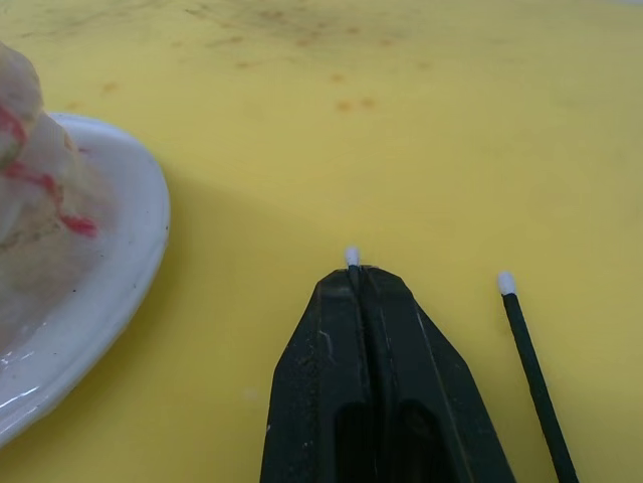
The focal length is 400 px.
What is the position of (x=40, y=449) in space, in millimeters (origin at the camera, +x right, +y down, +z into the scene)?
(-60, 45, 82)

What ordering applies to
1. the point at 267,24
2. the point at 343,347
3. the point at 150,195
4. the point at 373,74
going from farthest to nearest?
the point at 267,24 > the point at 373,74 > the point at 150,195 > the point at 343,347

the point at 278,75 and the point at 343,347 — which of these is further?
the point at 278,75

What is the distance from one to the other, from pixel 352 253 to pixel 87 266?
0.07m

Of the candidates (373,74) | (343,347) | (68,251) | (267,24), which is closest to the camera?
(343,347)

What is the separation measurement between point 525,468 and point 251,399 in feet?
0.19

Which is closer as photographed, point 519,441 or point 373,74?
point 519,441

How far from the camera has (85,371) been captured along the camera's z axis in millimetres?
82

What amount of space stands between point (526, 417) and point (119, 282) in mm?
97

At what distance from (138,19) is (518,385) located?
0.26 meters

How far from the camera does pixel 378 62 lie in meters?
0.19

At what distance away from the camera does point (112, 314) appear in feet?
0.29

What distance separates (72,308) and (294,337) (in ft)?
0.17

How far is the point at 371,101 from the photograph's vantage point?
0.17 meters

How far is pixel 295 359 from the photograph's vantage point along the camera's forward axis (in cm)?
6.8

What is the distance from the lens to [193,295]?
0.347 ft

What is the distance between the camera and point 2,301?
0.254 ft

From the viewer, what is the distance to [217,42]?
20.5 centimetres

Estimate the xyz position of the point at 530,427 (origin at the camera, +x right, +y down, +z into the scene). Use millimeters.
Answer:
(44, 39, 81)

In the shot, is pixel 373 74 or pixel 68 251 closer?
pixel 68 251

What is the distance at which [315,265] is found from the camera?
0.11 metres

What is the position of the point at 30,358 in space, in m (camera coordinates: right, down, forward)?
(-0.061, 0.025, 0.081)

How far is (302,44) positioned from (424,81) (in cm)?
6.9
